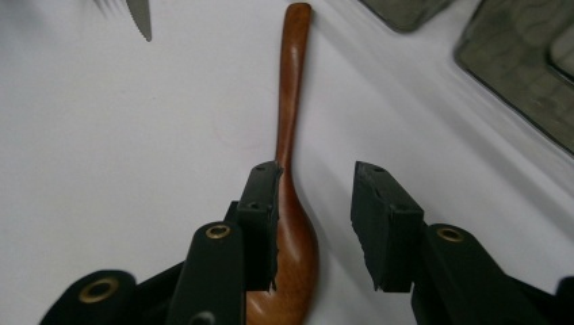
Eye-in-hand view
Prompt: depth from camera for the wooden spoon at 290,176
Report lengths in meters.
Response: Approx. 0.148 m

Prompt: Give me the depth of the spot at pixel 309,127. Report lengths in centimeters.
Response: Approx. 15.5 cm

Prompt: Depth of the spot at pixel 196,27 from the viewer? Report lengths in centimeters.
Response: Approx. 18.7 cm

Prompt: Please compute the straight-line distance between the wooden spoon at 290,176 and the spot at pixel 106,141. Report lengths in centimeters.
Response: Approx. 11.2 cm

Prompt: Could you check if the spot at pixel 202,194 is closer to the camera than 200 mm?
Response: Yes

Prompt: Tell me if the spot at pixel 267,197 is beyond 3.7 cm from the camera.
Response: Yes

